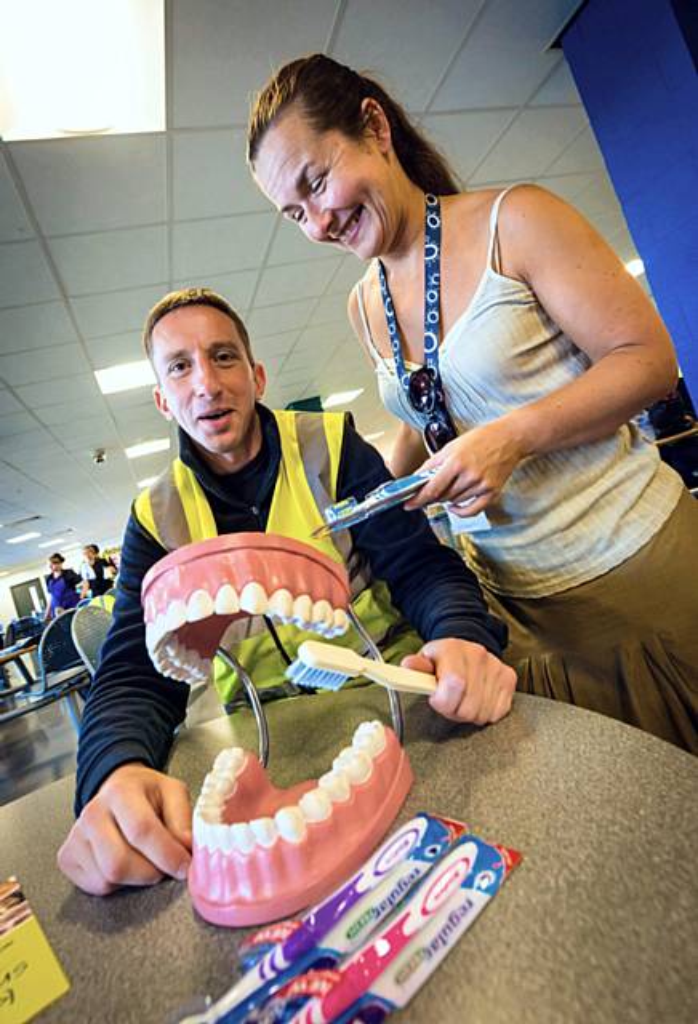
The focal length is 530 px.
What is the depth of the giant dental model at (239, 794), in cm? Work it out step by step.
Endpoints: (239, 534), (303, 911)
Real span: about 32.5 cm
Span in the image = sqrt((303 - 239)^2 + (911 - 534)^2) = 382 px
Distance from the camera = focal length * real span / span in the image = 530 * 32.5 / 382 = 45.1 cm
